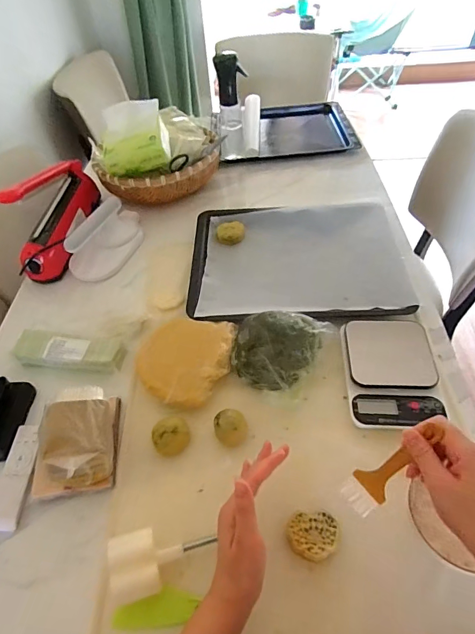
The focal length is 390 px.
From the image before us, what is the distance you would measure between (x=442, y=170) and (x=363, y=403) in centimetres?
80.3

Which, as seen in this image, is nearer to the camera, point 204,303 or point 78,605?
point 78,605

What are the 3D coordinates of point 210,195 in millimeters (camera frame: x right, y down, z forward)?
(-69, -309, 987)

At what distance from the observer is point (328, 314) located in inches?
25.80

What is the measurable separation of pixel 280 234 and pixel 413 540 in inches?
23.06

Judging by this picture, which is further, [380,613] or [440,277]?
[440,277]

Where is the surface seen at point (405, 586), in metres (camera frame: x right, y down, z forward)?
(0.187, 0.301, 0.434)

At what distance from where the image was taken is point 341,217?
32.50 inches

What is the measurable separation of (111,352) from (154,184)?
411 mm

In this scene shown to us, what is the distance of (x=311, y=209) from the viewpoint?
851 mm

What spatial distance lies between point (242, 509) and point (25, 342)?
18.27 inches

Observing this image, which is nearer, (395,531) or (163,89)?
(395,531)

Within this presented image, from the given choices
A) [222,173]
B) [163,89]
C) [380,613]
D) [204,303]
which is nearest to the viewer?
[380,613]

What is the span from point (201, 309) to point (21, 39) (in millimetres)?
1469

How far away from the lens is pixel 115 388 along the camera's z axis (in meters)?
0.61

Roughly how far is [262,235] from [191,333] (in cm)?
30.7

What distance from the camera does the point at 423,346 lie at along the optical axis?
1.935 ft

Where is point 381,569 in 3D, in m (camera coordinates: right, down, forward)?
(0.166, 0.290, 0.445)

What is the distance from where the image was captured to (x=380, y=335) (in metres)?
0.60

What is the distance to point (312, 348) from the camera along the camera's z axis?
0.57m

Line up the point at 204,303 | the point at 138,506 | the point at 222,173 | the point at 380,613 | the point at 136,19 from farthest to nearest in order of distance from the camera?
the point at 136,19, the point at 222,173, the point at 204,303, the point at 138,506, the point at 380,613

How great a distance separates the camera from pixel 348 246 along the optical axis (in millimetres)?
777

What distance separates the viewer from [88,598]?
1.441ft
